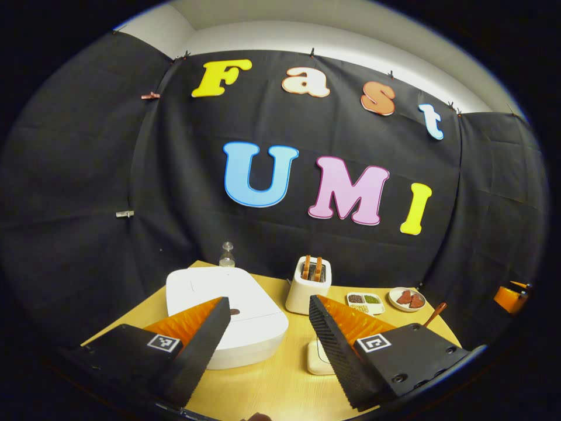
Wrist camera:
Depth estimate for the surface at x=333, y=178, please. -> 77.3 cm
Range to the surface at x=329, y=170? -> 77.0 cm
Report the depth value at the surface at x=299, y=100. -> 72.2 cm
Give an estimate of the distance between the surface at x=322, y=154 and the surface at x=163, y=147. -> 75.4 cm
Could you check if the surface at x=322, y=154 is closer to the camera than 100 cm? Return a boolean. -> True
